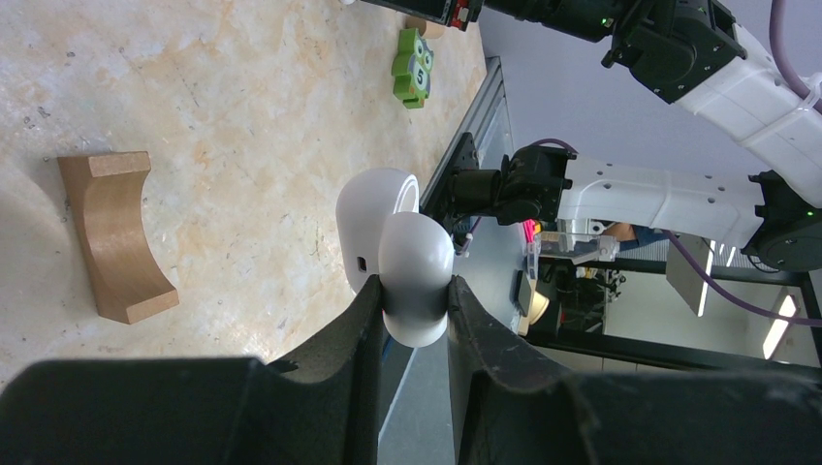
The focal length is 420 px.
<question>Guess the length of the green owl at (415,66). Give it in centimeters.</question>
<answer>It's about 7.7 cm long.</answer>
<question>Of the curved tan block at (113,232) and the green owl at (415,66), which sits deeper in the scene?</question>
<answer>The green owl is farther.</answer>
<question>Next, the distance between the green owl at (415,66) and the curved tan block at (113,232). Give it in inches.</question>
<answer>I get 12.7 in.</answer>
